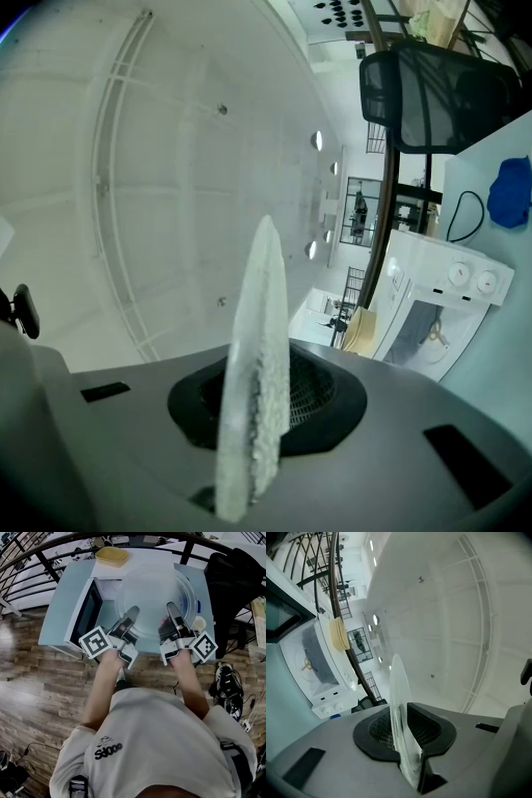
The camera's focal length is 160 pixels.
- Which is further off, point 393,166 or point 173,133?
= point 173,133
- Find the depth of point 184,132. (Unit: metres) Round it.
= 1.9
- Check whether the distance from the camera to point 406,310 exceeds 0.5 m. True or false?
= false
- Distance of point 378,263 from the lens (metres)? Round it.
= 0.7
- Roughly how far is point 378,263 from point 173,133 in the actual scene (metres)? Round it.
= 3.0
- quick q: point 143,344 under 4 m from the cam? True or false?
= true
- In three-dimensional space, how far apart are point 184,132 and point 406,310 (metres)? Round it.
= 3.1
